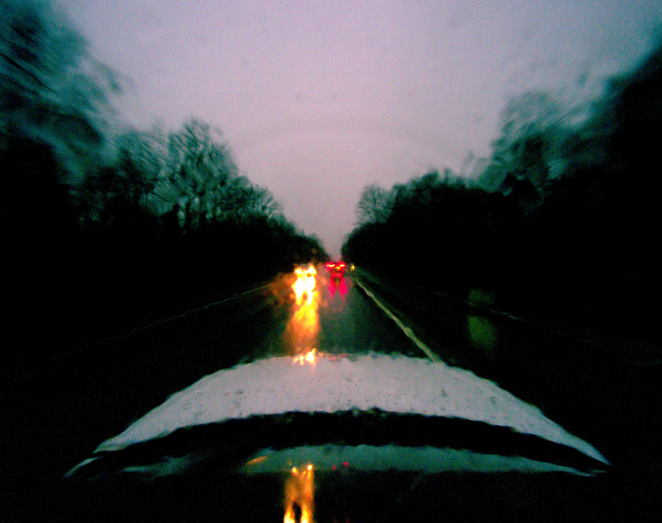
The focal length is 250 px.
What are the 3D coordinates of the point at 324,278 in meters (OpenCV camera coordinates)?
(-1.09, 1.88, 25.45)

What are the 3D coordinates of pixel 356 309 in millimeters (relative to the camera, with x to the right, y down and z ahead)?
(647, 1539, 7751)

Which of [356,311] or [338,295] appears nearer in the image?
[356,311]

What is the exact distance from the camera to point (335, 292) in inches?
1000

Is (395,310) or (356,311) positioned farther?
(395,310)

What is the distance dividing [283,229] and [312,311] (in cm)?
3995

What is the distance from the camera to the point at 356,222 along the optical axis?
4864 centimetres

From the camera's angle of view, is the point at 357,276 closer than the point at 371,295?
No

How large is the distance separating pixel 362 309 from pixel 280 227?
1554 inches

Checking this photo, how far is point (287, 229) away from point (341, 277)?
23.5 m

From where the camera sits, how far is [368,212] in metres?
46.5

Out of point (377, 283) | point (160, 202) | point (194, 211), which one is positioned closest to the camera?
point (160, 202)

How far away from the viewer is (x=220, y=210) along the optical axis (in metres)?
29.9

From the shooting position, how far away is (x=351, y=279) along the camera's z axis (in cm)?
2543

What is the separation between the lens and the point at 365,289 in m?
13.1

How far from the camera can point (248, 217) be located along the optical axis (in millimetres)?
25255

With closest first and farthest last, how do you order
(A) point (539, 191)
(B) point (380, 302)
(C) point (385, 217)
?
(B) point (380, 302)
(A) point (539, 191)
(C) point (385, 217)

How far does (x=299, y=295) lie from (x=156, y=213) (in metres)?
9.59

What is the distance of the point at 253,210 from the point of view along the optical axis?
29.0 meters

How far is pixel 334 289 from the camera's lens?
83.5 feet

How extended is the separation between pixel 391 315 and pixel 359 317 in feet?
3.17

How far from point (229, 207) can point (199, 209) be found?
3.38 m

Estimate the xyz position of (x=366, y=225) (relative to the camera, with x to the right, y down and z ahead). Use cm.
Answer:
(611, -674, 4887)
